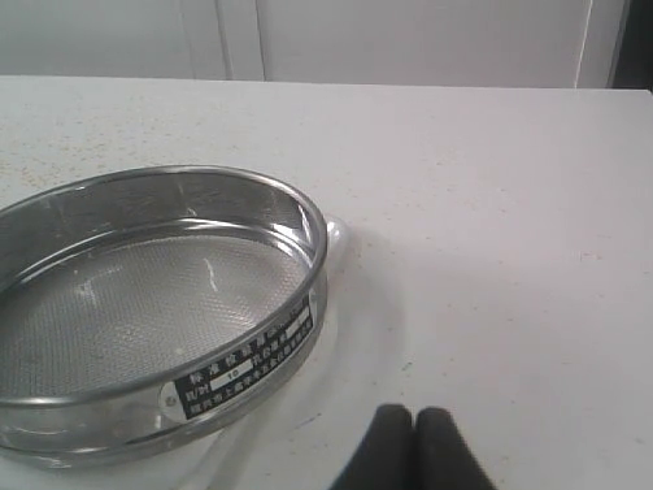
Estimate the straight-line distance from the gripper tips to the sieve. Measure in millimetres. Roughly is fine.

Approximately 317 mm.

